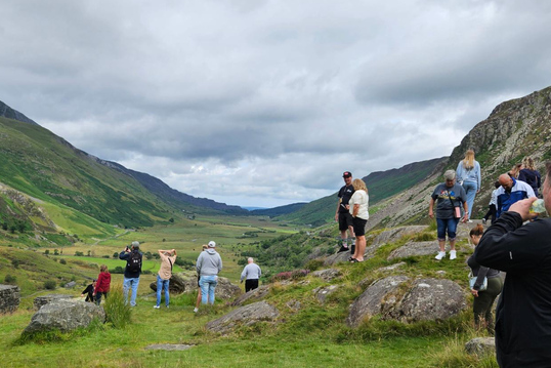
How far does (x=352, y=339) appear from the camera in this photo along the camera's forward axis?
34.7 ft

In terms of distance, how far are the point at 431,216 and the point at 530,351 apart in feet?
38.3

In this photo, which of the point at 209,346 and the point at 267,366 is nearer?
the point at 267,366

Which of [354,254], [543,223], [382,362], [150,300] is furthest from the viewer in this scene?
[150,300]

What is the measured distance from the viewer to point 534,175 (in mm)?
13600

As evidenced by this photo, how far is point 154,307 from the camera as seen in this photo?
19.1 m

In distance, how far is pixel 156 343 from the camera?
1167 centimetres

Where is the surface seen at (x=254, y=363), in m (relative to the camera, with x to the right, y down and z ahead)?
(-0.56, 4.27, 9.03)

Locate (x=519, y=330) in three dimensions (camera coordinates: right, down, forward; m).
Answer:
(2.17, 1.31, 3.68)

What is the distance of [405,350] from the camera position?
31.3 feet

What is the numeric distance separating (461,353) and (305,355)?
362 centimetres

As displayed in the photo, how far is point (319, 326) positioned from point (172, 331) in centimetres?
571

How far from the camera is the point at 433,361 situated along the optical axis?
815 cm

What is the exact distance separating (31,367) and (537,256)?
10724 millimetres

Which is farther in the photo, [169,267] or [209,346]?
[169,267]

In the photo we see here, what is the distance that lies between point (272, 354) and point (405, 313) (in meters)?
3.76

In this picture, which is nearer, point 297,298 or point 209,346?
point 209,346

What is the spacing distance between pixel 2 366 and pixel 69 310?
3374mm

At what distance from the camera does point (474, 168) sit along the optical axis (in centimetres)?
1521

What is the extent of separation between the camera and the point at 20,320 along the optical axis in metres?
15.9

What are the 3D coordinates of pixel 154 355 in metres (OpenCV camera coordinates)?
(-3.31, 4.59, 9.82)

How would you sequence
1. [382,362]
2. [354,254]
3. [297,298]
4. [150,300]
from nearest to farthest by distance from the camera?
[382,362], [297,298], [354,254], [150,300]

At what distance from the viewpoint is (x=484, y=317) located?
937cm
